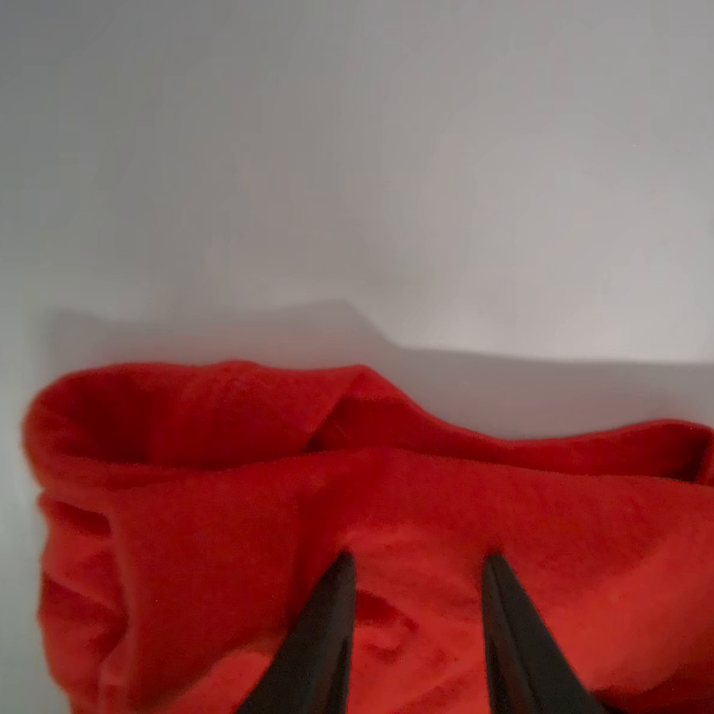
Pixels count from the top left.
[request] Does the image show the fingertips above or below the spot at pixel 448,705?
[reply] above
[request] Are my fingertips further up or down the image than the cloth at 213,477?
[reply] down
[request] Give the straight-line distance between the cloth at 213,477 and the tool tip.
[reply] about 49 mm
